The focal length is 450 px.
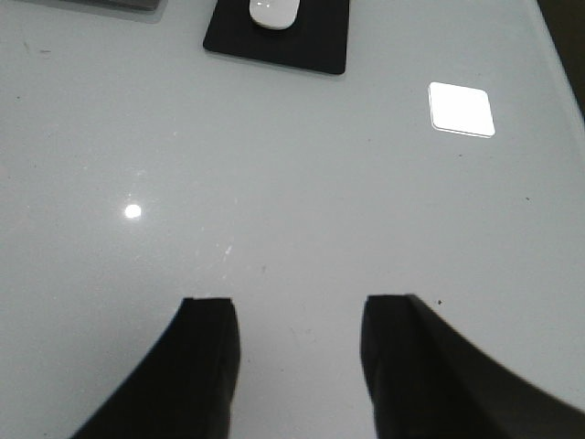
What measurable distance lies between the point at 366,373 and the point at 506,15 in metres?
0.67

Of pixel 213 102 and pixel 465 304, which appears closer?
pixel 465 304

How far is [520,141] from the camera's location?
49.9 centimetres

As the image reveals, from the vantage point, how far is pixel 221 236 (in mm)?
385

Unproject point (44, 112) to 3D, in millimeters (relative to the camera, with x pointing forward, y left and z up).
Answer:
(430, 232, 91)

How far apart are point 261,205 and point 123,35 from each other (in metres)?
0.26

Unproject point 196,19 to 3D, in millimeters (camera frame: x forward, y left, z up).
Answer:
(533, 110, 223)

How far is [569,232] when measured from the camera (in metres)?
0.44

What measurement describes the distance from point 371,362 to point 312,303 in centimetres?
26.4

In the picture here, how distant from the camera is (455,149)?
479mm

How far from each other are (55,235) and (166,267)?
0.305 ft

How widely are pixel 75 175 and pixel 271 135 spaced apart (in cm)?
18.5

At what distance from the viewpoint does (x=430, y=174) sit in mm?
456

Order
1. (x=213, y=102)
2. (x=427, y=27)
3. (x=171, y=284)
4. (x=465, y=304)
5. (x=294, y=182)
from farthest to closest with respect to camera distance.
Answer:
1. (x=427, y=27)
2. (x=213, y=102)
3. (x=294, y=182)
4. (x=465, y=304)
5. (x=171, y=284)

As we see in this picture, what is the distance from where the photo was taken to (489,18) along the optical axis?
2.034ft

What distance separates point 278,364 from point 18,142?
0.30 meters

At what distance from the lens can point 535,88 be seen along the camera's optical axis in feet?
1.81

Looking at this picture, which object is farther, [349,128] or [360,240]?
[349,128]

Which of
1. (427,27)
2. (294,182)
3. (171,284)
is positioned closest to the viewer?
(171,284)

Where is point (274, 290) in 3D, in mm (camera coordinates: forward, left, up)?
(366, 12, -66)

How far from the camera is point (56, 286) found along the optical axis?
0.34m

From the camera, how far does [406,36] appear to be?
0.57 m

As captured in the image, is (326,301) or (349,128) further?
(349,128)
